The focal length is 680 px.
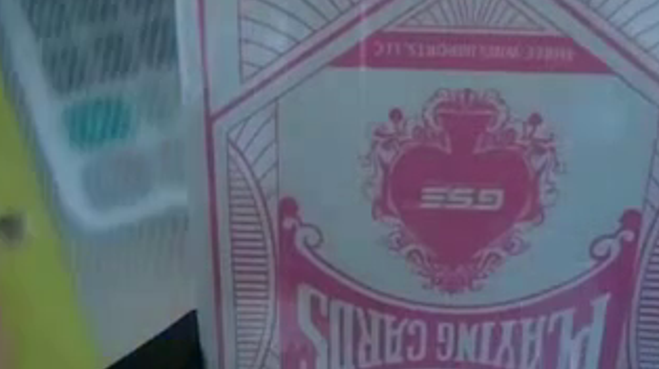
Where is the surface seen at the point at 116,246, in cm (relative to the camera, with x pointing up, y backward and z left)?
(-2.2, -24.2, 7.6)

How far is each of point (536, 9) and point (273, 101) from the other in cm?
3.0

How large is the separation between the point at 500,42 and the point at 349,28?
0.054 feet

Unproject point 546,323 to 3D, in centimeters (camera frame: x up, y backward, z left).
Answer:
(-1.8, -8.4, -2.7)

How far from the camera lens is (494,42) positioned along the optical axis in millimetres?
74

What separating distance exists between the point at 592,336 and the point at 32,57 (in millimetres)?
228

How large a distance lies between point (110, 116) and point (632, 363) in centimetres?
21.0

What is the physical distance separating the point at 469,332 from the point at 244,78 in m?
0.042

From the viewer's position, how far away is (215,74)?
0.257 feet

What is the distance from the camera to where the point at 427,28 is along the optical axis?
0.245ft

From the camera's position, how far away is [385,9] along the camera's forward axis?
0.075 meters

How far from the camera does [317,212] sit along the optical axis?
82 millimetres

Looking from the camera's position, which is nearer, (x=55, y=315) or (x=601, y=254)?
(x=601, y=254)

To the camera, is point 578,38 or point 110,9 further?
point 110,9

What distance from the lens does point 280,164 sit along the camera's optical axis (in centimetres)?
8.1

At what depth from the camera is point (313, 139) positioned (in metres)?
0.080

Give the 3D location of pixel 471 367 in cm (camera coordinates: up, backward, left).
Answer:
(-2.4, -8.7, -1.9)

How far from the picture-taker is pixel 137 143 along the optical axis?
0.823ft

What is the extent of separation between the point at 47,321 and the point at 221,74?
185mm

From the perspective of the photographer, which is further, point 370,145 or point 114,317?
point 114,317

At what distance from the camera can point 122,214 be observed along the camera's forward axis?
24.5 cm
